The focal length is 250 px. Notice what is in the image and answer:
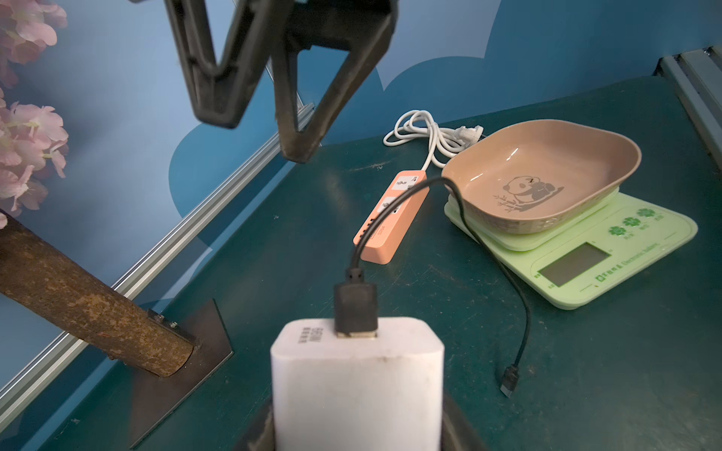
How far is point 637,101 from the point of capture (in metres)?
0.35

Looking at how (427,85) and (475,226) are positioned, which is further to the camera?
(427,85)

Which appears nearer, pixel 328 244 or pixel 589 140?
pixel 589 140

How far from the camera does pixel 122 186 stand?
414 mm

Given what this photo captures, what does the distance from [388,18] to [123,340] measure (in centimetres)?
38.6

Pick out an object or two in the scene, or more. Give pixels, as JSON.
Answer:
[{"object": "thin black cable", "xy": [356, 304]}]

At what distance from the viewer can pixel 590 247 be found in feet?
0.74

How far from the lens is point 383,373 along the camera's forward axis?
6.3 centimetres

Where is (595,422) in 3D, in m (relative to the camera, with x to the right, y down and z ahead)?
(0.160, 0.111, 0.168)

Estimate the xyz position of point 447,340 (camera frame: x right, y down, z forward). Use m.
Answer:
(0.085, 0.084, 0.236)

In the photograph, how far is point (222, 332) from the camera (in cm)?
35.2

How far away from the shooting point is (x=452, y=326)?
0.24 metres

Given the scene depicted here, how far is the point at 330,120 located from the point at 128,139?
47.9 cm

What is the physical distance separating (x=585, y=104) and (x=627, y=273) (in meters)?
0.32

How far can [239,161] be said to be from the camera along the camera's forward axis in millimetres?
578

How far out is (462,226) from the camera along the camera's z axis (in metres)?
0.30

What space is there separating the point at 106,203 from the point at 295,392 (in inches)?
20.21
